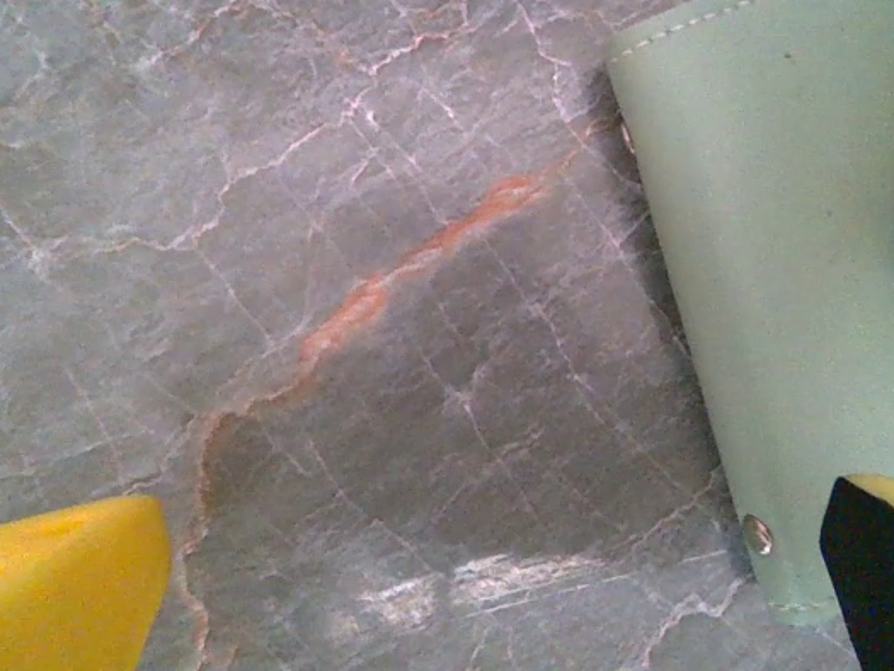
Before grasping the wallet near (852, 82), does the gripper need to go left?
No.
Would a 0.07 metres advance of the TCP along its approach vector fall short of the wallet near (852, 82)?
No.
I'm the arm. In my wrist camera, how far is the wallet near (852, 82) above or below where I'm pointing? I need it in meters.
0.051 metres up.
